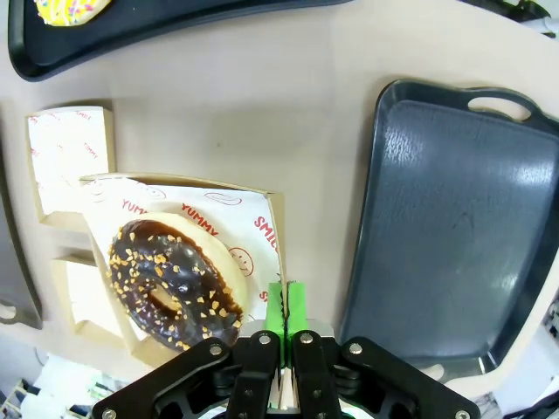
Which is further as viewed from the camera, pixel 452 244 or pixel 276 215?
pixel 452 244

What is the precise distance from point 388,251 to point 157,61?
12.50 inches

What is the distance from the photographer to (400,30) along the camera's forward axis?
0.819 feet

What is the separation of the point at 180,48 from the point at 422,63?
23.5 centimetres

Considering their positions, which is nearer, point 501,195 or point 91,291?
point 501,195

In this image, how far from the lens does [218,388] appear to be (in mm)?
92

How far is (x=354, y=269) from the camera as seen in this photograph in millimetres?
335

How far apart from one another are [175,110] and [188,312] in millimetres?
222

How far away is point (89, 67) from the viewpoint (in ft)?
0.906

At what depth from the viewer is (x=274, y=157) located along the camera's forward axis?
0.306 metres

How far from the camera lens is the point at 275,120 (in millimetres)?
291

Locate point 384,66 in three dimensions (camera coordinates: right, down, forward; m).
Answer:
(0.095, -0.141, 0.264)

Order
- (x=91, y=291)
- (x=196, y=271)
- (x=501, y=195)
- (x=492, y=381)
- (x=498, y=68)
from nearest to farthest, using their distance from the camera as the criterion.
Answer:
(x=196, y=271) < (x=498, y=68) < (x=501, y=195) < (x=91, y=291) < (x=492, y=381)

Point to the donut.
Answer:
(170,278)

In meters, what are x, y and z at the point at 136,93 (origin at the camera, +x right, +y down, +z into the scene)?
(-0.153, -0.127, 0.287)

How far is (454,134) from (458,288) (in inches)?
7.62

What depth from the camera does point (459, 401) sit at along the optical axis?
6.4 cm

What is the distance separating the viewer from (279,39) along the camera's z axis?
0.860 ft
